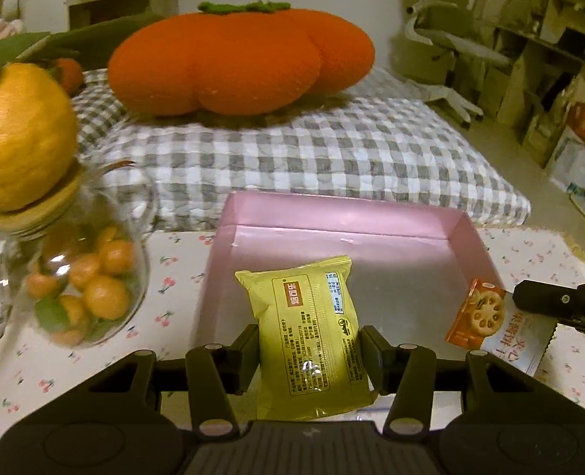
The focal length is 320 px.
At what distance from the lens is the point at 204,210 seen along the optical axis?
323 mm

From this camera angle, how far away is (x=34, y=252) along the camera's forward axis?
0.186m

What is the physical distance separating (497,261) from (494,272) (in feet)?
0.320

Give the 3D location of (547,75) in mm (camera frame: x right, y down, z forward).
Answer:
(1643, -1111, 1414)

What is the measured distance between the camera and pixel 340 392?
0.126 m

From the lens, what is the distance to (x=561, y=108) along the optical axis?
1162mm

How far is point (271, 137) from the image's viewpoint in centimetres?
34.7

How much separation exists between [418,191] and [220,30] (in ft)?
0.948

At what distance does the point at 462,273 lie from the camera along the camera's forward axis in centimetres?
30.6

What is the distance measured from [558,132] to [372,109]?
1581mm

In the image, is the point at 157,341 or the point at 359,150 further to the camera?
the point at 359,150

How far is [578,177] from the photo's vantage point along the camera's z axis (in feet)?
3.711

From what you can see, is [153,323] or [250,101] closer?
[153,323]

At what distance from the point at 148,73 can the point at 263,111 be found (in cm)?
13.5

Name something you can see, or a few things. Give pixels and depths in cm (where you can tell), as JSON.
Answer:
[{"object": "lemon-topped lid", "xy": [14, 137]}, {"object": "orange-and-white lotus-root biscuit packet", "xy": [489, 323]}, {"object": "orange pumpkin pillow", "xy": [236, 59], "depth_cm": 27.9}, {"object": "yellow snack packet", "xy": [309, 336], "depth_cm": 13.6}, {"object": "pink box", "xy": [400, 228], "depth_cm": 33.8}, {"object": "grey checked cushion", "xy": [314, 154], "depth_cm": 34.2}]

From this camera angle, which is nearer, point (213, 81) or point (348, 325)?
point (348, 325)

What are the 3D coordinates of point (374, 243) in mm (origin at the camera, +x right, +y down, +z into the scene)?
(86, 6, 333)

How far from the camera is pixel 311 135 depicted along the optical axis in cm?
35.7
